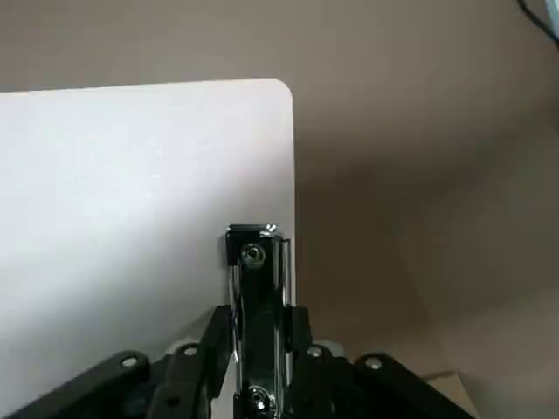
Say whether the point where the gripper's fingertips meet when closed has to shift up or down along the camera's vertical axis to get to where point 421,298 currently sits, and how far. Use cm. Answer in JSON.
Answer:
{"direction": "down", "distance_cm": 8.4}

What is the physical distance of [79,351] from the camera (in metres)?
0.158

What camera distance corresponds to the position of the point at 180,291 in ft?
0.507

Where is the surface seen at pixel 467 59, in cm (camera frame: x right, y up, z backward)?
(24.8, 20.6, -44.6)

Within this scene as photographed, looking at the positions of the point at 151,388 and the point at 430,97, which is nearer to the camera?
the point at 151,388

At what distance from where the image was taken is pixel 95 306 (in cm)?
15.7

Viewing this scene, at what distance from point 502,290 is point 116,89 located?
58.7cm

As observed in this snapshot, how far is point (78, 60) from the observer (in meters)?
0.495

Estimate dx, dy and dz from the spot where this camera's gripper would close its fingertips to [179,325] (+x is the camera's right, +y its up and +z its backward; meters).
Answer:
(-0.039, -0.001, -0.001)

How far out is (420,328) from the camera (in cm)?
55.0

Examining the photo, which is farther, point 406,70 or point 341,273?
point 341,273

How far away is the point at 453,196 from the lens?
49.3 cm

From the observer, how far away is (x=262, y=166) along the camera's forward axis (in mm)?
146

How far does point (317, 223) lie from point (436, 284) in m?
0.211

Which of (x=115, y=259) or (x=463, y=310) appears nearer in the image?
(x=115, y=259)

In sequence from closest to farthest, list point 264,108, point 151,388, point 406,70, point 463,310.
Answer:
point 151,388
point 264,108
point 406,70
point 463,310

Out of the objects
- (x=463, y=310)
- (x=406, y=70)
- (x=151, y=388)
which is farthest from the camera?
(x=463, y=310)

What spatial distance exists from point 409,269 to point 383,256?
4.5 cm

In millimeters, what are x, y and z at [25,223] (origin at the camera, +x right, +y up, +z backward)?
(-114, -4, -150)

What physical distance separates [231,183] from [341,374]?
8.6 cm

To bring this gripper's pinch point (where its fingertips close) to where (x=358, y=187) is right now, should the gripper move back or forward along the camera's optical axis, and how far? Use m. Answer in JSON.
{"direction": "forward", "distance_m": 0.346}

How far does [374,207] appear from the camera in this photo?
508mm

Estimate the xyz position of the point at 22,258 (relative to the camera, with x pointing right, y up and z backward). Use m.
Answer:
(-0.118, -0.020, -0.153)

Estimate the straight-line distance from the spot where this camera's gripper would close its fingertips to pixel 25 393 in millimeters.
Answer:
122

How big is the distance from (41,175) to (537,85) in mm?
559

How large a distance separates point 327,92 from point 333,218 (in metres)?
0.184

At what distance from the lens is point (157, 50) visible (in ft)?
1.577
